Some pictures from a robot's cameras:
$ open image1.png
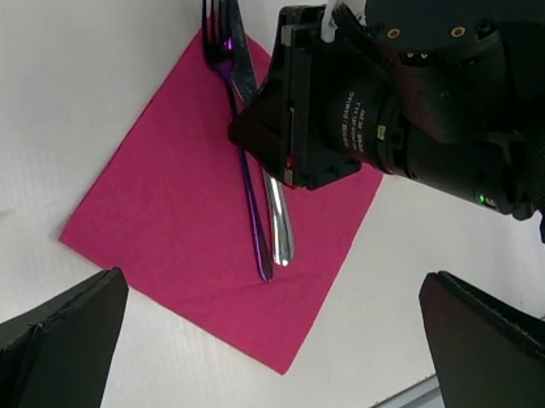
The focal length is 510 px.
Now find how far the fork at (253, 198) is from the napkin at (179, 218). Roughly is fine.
6 cm
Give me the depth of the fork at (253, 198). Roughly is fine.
38 cm
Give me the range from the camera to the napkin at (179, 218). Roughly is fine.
35 cm
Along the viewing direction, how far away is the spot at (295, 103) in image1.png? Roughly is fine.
27 cm
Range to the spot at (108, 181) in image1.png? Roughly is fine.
33 cm
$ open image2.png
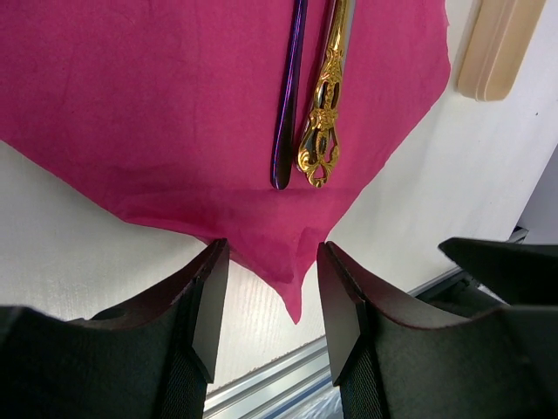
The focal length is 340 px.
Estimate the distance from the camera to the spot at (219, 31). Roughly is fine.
12 cm
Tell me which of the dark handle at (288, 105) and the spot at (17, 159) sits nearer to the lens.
the spot at (17, 159)
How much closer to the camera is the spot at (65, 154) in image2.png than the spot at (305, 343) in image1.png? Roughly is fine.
30 cm
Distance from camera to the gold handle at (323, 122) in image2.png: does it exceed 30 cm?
no
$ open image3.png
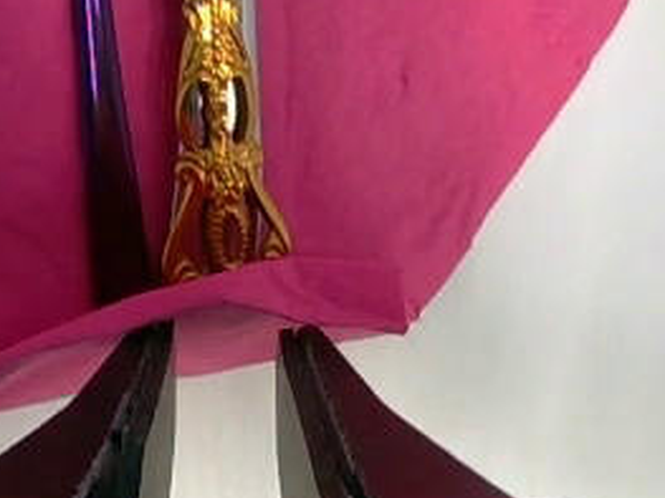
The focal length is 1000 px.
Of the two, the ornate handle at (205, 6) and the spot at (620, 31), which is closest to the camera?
the ornate handle at (205, 6)
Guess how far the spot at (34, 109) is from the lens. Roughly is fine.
16 cm
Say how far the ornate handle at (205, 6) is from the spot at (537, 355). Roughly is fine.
15 cm
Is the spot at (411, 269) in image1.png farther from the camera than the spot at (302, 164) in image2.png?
yes
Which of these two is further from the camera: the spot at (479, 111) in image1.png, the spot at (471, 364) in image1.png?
the spot at (479, 111) in image1.png
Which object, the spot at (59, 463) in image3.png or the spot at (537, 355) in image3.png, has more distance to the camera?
the spot at (537, 355) in image3.png
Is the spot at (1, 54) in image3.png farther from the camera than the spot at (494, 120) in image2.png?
no
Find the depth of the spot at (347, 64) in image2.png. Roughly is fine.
17 cm
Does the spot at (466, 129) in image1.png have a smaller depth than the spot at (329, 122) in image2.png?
no
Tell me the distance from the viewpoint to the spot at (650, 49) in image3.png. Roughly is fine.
26 cm
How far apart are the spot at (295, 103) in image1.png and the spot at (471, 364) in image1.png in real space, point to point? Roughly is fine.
19 cm
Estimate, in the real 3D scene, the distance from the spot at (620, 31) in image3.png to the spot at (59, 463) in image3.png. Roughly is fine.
20 cm
